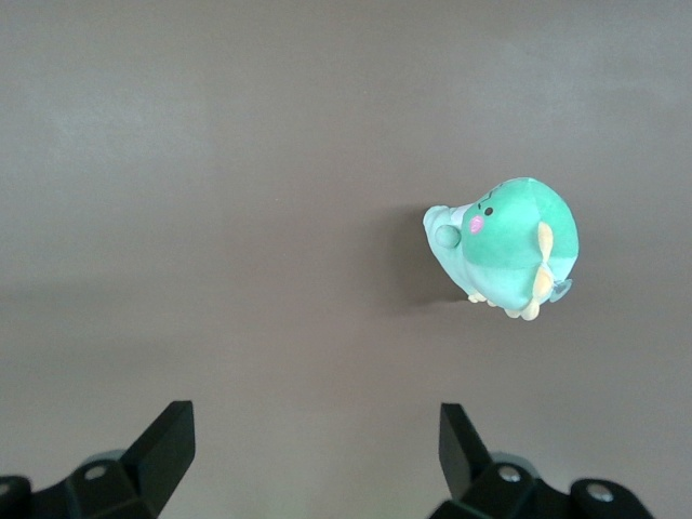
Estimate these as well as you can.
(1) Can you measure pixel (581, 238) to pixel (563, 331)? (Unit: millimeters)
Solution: About 132 mm, straight-line.
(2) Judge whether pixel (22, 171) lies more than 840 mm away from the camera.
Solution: No.
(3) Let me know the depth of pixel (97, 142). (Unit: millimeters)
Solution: Close to 490 mm.
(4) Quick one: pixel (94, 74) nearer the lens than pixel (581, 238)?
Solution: Yes.
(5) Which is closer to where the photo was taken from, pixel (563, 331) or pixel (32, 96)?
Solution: Looks like pixel (32, 96).
